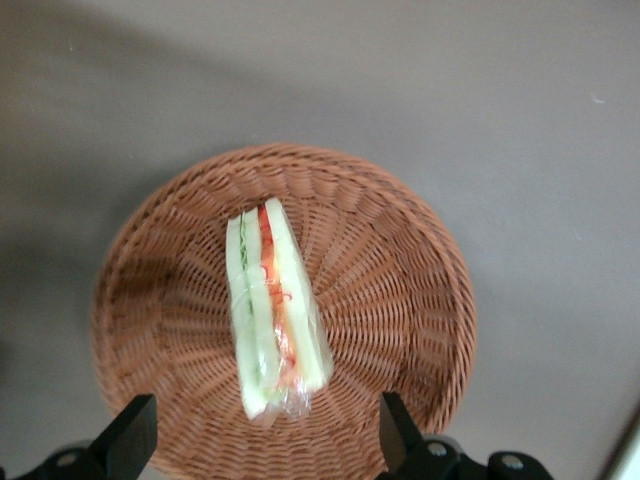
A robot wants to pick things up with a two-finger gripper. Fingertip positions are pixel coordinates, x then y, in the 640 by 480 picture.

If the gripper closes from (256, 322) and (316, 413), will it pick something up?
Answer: No

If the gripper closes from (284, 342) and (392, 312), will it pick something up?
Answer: No

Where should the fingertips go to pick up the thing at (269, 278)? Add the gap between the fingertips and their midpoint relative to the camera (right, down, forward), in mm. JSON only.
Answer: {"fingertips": [[213, 349], [337, 311]], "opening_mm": 85, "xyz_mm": [-31, 56, 254]}

